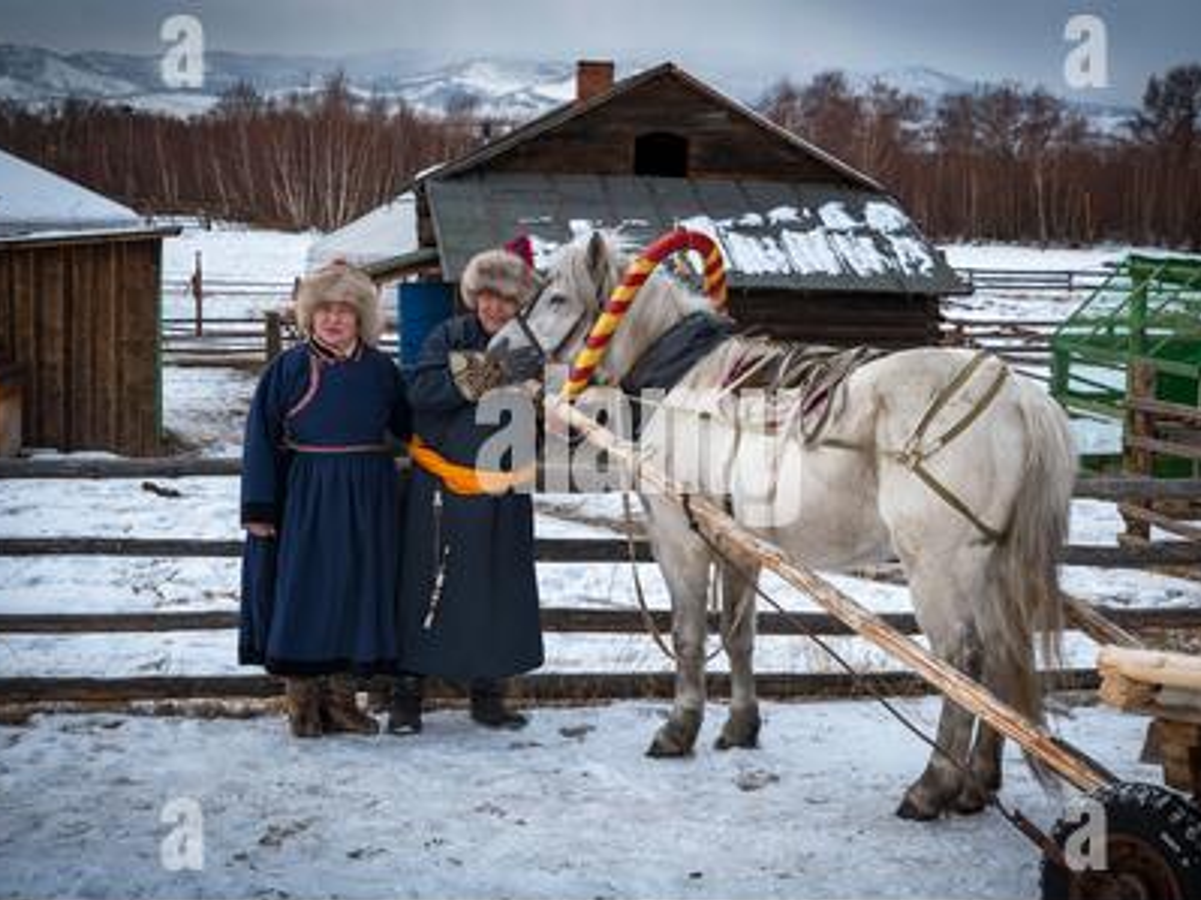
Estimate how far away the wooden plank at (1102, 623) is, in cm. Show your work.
Edges: (1062, 592), (1142, 647)
Actual size ≈ 36.0 cm
Size in pixels = √((1142 - 1062)² + (647 - 592)²) = 97 px
Focal length ≈ 1280 px
Distance from the camera = focal length × actual size / size in pixels = 1280 × 36.0 / 97 = 475.1 cm
